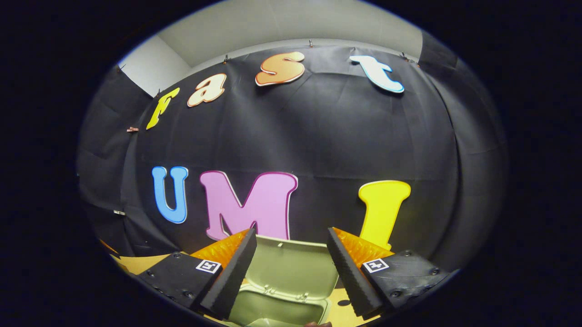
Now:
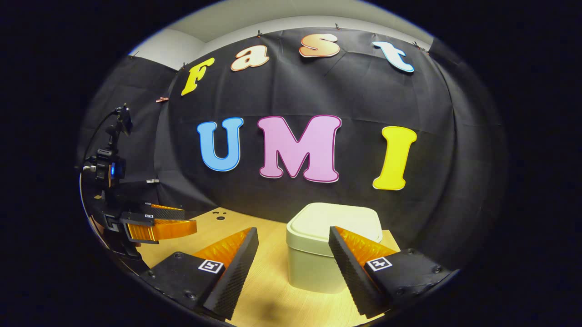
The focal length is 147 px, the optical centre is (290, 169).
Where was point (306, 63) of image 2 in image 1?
[261, 95]
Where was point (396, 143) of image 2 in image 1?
[380, 206]
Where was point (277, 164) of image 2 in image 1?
[222, 228]
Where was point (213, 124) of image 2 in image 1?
[164, 171]
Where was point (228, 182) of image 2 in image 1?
[181, 233]
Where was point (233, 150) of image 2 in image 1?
[181, 204]
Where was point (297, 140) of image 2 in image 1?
[241, 204]
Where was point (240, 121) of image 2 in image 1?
[185, 171]
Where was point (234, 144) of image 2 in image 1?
[181, 197]
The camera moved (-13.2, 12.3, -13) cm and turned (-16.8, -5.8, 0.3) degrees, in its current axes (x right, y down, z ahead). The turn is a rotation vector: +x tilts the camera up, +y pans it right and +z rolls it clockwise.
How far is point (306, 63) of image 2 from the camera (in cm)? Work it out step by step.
In image 1: (261, 95)
Lens distortion: too large to triangulate
Depth by eye ~ 47.7 cm
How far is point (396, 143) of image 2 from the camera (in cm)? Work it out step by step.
In image 1: (380, 206)
Lens distortion: too large to triangulate
Depth by eye ~ 44.3 cm
